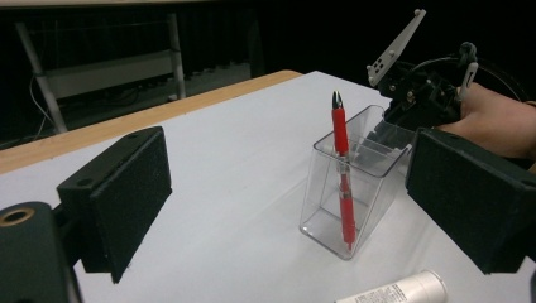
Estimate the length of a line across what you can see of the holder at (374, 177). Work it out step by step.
Real span ≈ 15.2 cm
Opposite edges: (311, 236), (386, 123)
Apparent span = √((386 - 311)² + (236 - 123)²) = 136 px
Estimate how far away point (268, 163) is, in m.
0.38
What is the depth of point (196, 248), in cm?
26.2
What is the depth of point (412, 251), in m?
0.27
